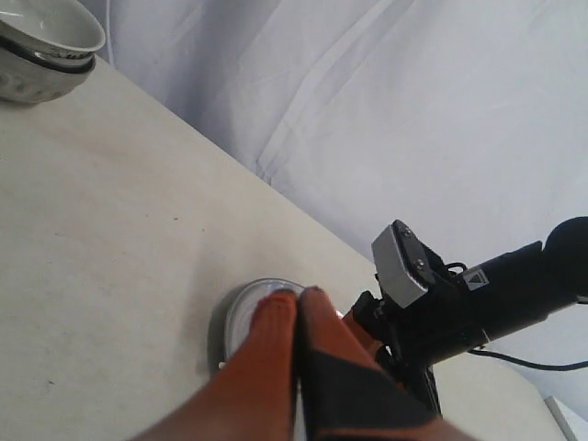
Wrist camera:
Figure out whether the plate seen at [241, 313] lies left or right of the hand.
left
fingertips to the bowl seen at [46, 41], forward component along the approach axis only (cm)? No need to be exact.
29 centimeters
How far past the fingertips, in the pointing direction, is the plate seen at [241, 313] (cm)? No need to be exact.
27 centimeters
Lateral shift needed to align the end effector with the bowl seen at [46, 41] (cm)? No need to be exact.
left by 20 centimeters
In the end effector frame, what up/down move lines me up with the bowl seen at [46, 41] (cm)? No need to be exact.
up by 6 centimeters
